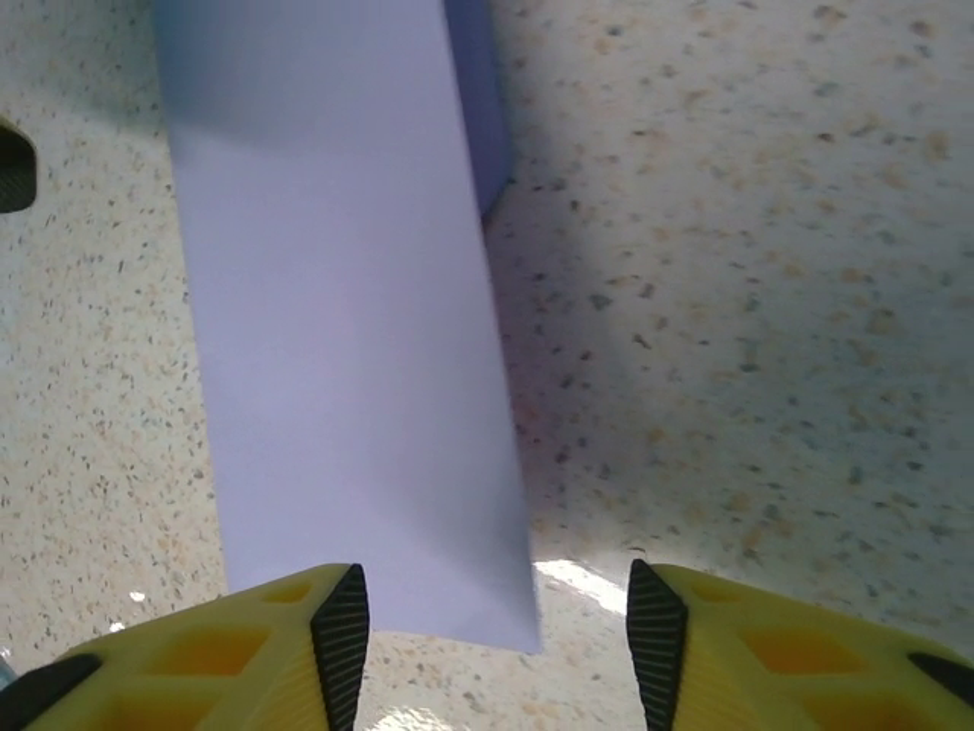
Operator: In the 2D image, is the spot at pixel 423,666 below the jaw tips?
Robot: yes
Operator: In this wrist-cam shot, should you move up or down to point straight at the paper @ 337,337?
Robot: up
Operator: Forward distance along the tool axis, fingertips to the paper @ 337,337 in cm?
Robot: 5.8
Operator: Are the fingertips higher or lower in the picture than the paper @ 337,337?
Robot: lower
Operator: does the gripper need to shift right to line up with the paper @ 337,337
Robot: no
